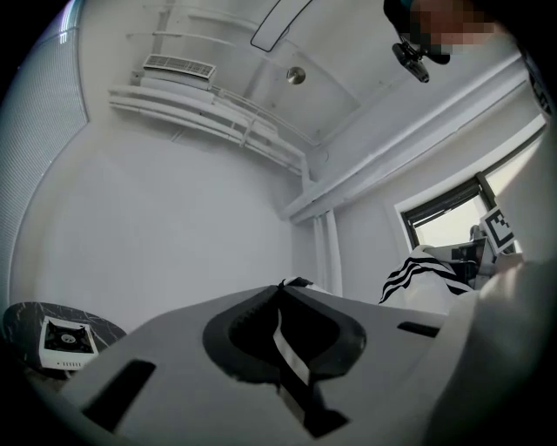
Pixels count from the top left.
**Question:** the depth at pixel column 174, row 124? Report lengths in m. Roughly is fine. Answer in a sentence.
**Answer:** By my estimate, pixel column 174, row 124 is 1.4 meters from the camera.

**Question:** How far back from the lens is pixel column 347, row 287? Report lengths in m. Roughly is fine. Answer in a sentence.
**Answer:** From where the picture was taken, pixel column 347, row 287 is about 1.2 meters away.

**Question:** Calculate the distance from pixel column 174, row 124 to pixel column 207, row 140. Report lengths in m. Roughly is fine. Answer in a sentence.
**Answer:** In the real scene, pixel column 174, row 124 and pixel column 207, row 140 are separated by 0.6 meters, point to point.

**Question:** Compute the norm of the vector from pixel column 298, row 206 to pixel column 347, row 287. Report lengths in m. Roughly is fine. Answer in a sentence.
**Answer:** Measured in 3D, the distance from pixel column 298, row 206 to pixel column 347, row 287 is 1.0 meters.

